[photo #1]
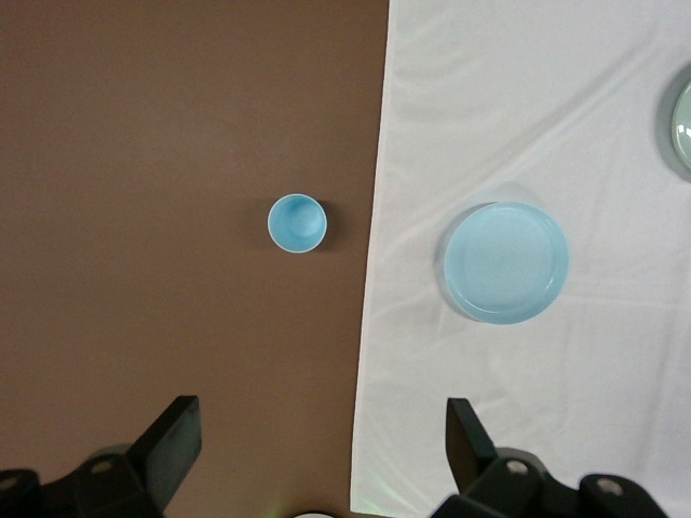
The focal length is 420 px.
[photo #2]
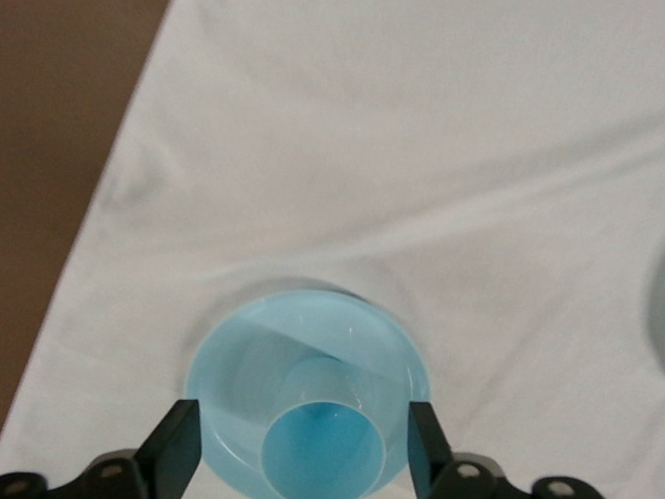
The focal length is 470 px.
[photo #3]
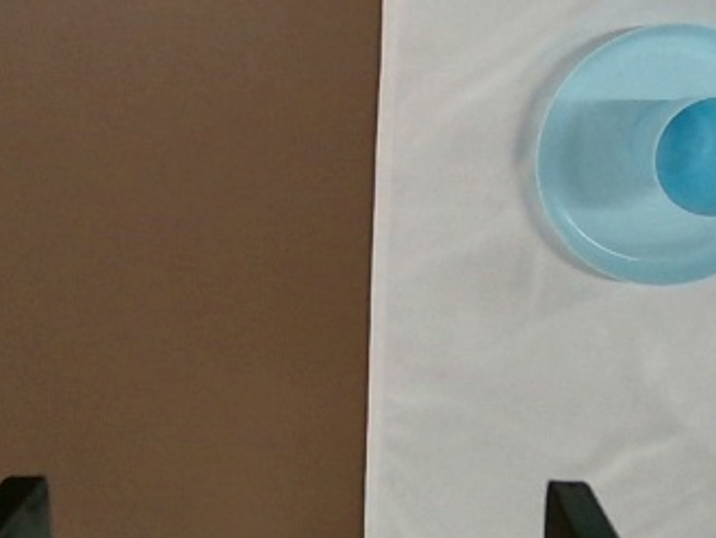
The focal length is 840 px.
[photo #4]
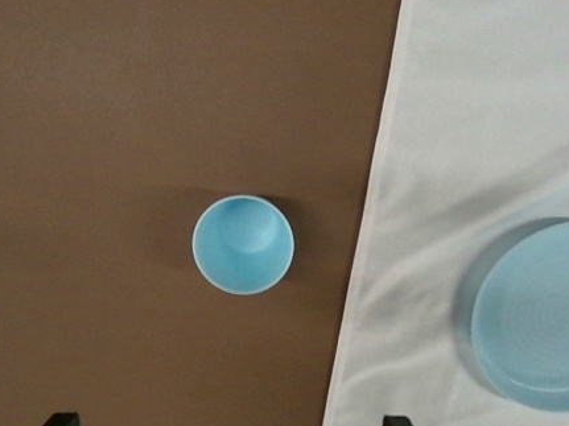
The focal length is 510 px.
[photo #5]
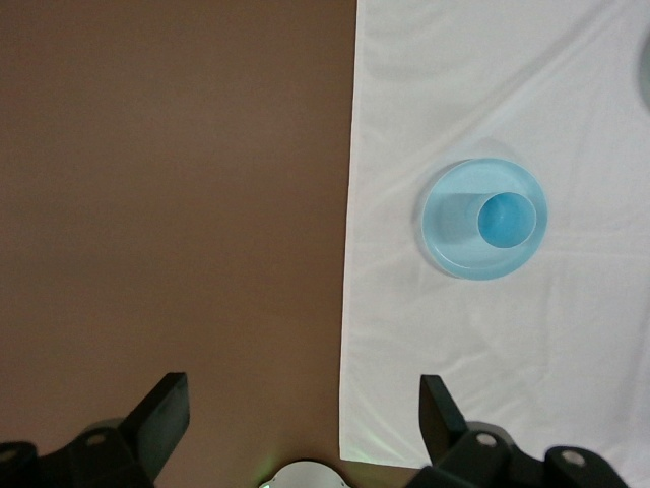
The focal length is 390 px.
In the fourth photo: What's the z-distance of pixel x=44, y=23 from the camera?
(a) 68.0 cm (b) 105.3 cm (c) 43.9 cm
c
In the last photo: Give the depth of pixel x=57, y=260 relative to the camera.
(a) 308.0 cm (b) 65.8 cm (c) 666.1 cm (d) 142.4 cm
b
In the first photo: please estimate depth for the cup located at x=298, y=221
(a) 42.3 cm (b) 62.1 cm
b
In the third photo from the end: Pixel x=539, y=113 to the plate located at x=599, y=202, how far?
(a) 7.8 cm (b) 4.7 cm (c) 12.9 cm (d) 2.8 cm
a
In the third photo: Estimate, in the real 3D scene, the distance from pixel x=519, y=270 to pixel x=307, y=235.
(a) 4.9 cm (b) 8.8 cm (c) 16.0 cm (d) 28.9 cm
c
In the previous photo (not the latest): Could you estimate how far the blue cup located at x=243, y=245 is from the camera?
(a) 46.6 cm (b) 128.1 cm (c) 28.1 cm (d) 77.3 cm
a
